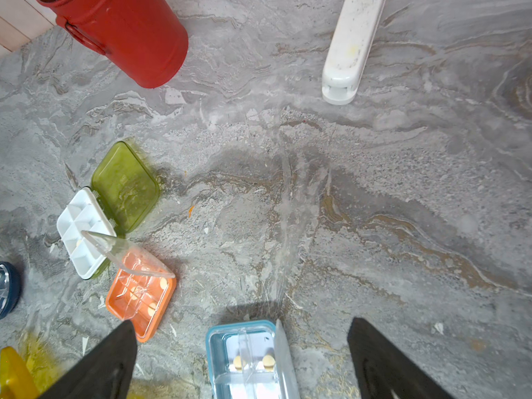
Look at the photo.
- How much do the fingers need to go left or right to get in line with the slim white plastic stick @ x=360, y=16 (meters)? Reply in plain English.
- The lateral shift required before the jaws line up with the slim white plastic stick @ x=360, y=16 is 0.090m to the right.
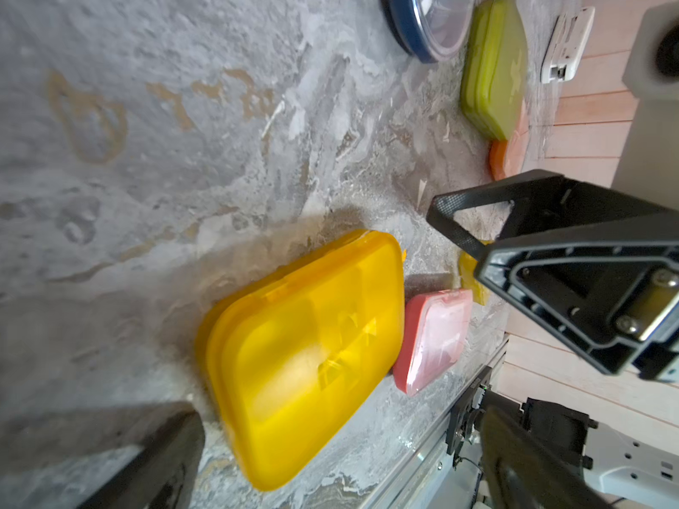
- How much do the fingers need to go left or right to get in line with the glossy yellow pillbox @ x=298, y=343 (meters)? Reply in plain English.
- The lateral shift required before the jaws line up with the glossy yellow pillbox @ x=298, y=343 is 0.014m to the left.
